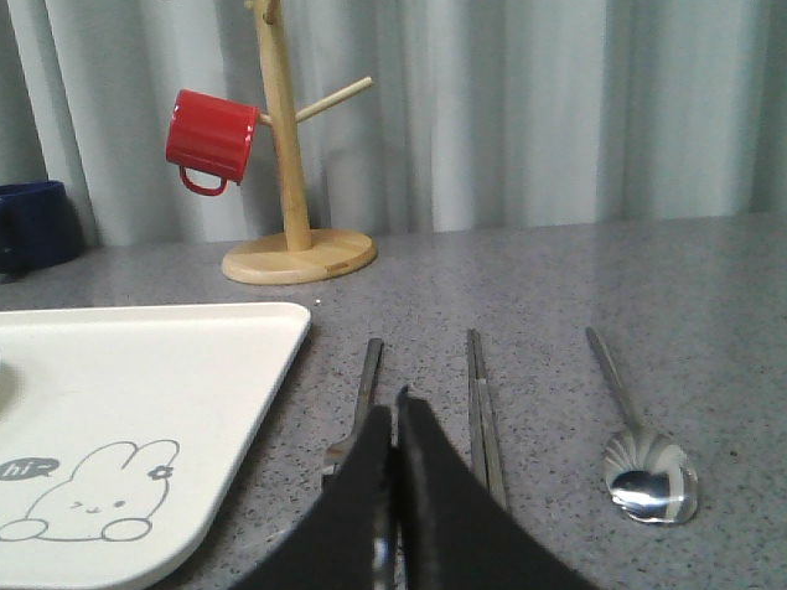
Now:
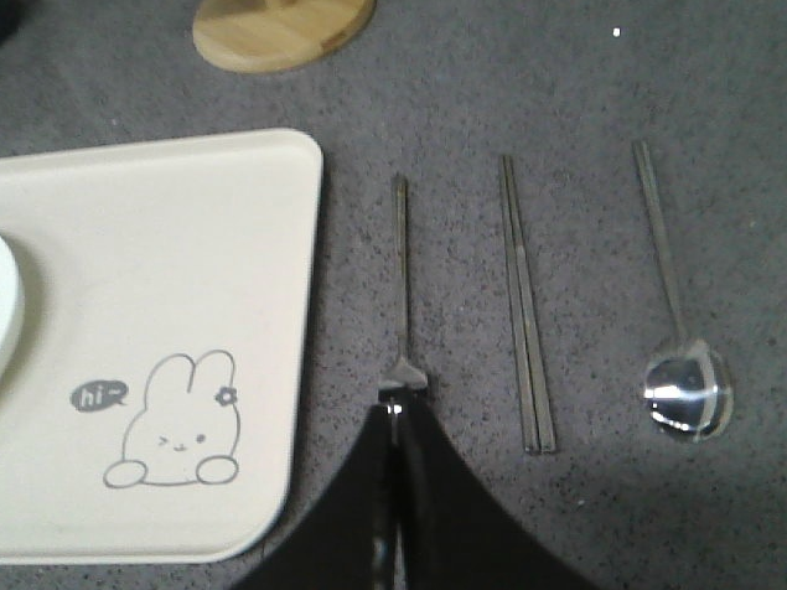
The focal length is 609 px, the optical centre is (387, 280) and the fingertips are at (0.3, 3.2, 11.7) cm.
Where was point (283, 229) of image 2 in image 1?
[260, 365]
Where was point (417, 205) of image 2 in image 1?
[389, 356]
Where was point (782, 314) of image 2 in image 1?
[740, 434]
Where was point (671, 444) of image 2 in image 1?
[636, 526]
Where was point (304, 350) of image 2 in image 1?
[253, 441]
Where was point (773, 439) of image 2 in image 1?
[749, 525]
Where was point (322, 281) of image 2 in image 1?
[288, 399]
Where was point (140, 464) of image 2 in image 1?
[43, 522]
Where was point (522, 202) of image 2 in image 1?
[486, 357]
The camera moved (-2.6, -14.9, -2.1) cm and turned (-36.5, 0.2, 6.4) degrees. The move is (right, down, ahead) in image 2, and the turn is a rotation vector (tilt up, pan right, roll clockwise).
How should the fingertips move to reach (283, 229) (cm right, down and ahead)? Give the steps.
In image 1: (260, 365)
Lens distortion: small
Without the rotation = (260, 365) rotated by (36.5, -0.2, -6.4) degrees = (230, -34)
Shift in y = -34 - 229 = -263 px
Pixels from centre = -34 - 280 = -314 px
Depth = (focal length * move down - pixels from centre * move ahead) / shift = (609 * (-14.9) - (-314) * (-2.1)) / (-263) = (-9074.1 - 659.4) / (-263) = -9733.5 / (-263) = 37.0 cm
Right of the camera = (x - centre x) * depth / focal length = (283 - 387) * 37.0 / 609 = -6.3 cm
Down from the camera = (y - centre y) * depth / focal length = (229 - 280) * 37.0 / 609 = -3.1 cm
Offset = (right, down, depth) - fingertips = (-6.3, -3.1, 37.0) - (0.3, 3.2, 11.7) = (-6.6, -6.3, 25.3) cm
Between the fingers? no
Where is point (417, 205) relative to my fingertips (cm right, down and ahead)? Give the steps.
In image 1: (389, 356)
Lens distortion: small
Without the rotation = (389, 356) rotated by (36.5, -0.2, -6.4) degrees = (372, -63)
Shift in y = -63 - 205 = -268 px
Pixels from centre = -63 - 280 = -343 px
Depth = (focal length * move down - pixels from centre * move ahead) / shift = (609 * (-14.9) - (-343) * (-2.1)) / (-268) = (-9074.1 - 720.3) / (-268) = -9794.4 / (-268) = 36.5 cm
Right of the camera = (x - centre x) * depth / focal length = (417 - 387) * 36.5 / 609 = 1.8 cm
Down from the camera = (y - centre y) * depth / focal length = (205 - 280) * 36.5 / 609 = -4.5 cm
Offset = (right, down, depth) - fingertips = (1.8, -4.5, 36.5) - (0.3, 3.2, 11.7) = (1.5, -7.7, 24.8) cm
Between the fingers? no
